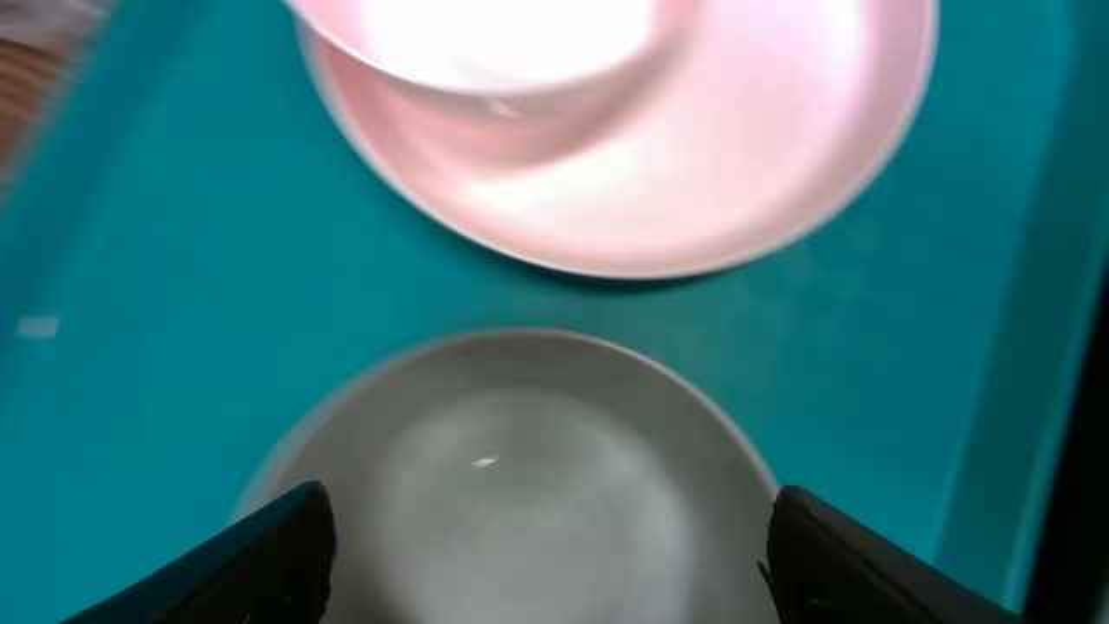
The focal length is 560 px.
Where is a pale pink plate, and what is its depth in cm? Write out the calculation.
Pixel: (749, 137)
Endpoints: (370, 162), (911, 122)
Apparent span = √((911 − 370)² + (162 − 122)²) = 542 px
True span ≈ 15.4 cm
Depth = focal length × true span ÷ apparent span = 560 × 15.4 ÷ 542 = 15.9 cm
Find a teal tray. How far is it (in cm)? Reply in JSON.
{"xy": [233, 269], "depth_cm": 16.5}
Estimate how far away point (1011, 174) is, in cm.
18.0
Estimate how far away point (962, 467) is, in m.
0.16
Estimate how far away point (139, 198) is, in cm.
16.7
